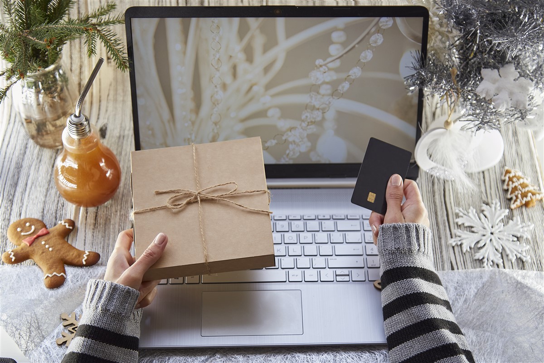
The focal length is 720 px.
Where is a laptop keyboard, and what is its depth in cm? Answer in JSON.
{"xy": [310, 253], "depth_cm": 91.3}
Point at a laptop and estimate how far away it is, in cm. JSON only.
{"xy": [302, 155], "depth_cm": 96.8}
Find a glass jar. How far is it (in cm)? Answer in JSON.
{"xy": [45, 103], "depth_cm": 95.9}
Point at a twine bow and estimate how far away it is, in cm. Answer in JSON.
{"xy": [203, 197], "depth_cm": 80.5}
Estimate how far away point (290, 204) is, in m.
0.950
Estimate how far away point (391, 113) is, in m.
0.952
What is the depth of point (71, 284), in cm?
90.3
